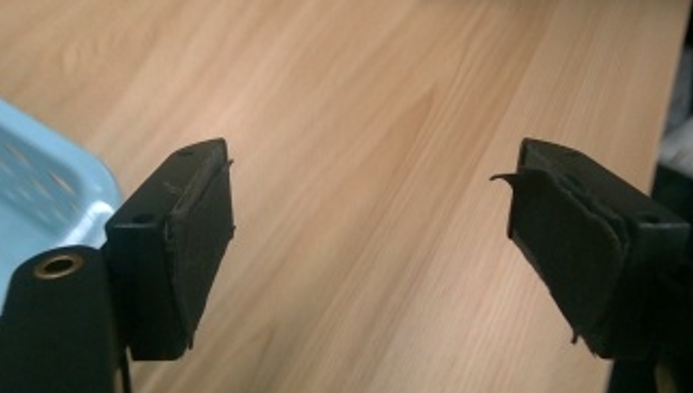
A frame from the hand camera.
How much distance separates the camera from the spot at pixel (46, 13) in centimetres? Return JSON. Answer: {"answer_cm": 23.1}
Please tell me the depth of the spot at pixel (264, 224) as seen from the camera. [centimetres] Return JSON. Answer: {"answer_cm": 19.6}
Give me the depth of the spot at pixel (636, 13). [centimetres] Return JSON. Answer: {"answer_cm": 31.4}
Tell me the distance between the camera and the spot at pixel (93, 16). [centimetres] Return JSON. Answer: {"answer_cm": 23.5}
